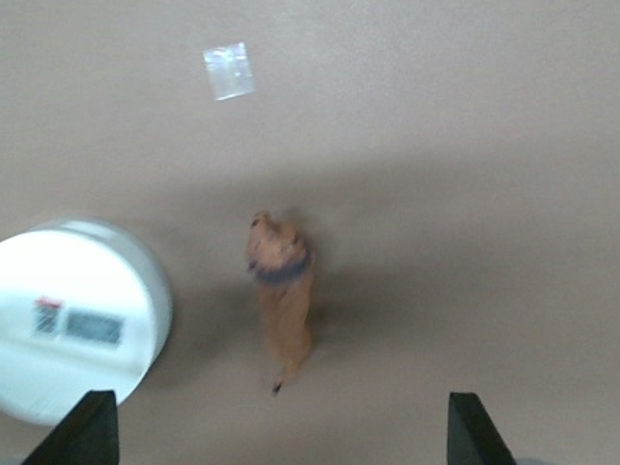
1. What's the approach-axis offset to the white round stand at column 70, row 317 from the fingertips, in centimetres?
16.3 centimetres.
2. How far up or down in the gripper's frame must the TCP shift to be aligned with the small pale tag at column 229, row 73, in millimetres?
Shift 118 millimetres up.
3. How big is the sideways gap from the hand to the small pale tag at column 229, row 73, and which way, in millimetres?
Looks like 44 millimetres left.
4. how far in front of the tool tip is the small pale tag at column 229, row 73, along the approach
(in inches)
7.2 inches ahead.
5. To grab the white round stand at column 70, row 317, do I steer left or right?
Left, no doubt.
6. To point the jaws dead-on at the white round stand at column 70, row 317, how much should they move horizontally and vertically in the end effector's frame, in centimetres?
It's 13.7 centimetres left and 2.6 centimetres down.
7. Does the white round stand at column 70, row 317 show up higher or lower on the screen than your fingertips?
In the image, the white round stand at column 70, row 317 appears higher than the fingertips.
